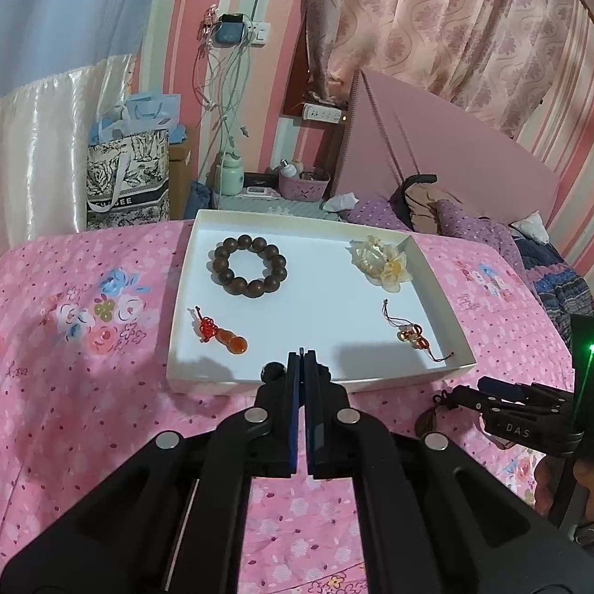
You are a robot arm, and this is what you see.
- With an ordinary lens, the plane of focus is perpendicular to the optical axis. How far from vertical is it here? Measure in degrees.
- Roughly 49°.
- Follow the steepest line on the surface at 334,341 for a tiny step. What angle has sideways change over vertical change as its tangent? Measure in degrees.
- Roughly 89°.
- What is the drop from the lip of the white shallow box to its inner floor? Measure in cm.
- Roughly 2.7 centimetres.
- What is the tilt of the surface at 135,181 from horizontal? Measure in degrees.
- Roughly 72°.
